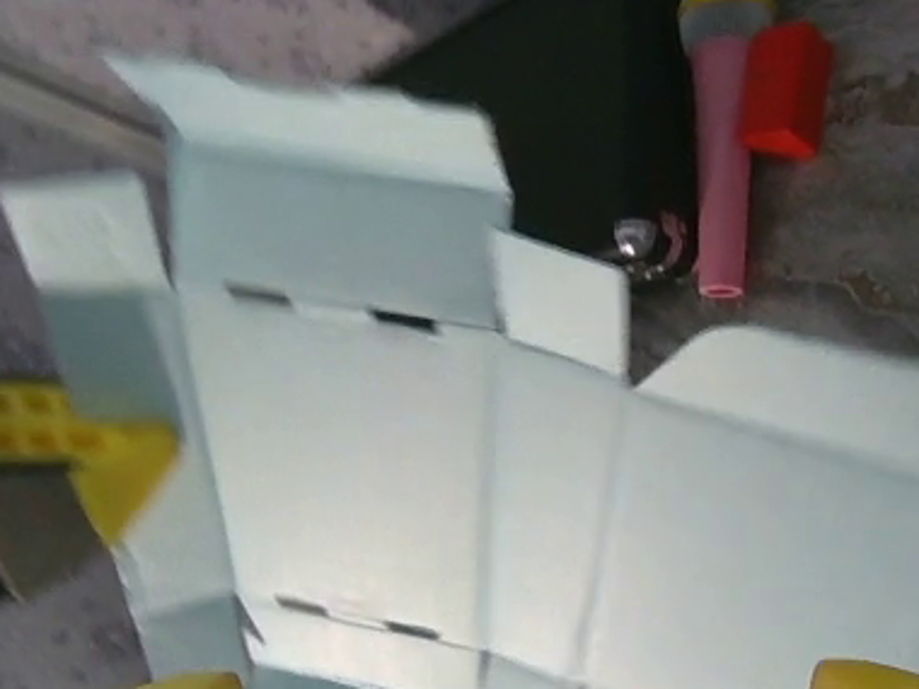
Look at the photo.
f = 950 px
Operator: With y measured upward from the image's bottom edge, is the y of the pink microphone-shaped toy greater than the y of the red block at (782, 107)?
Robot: yes
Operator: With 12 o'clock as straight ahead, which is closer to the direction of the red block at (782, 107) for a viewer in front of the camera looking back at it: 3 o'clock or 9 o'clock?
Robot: 9 o'clock
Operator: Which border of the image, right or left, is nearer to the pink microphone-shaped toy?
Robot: right
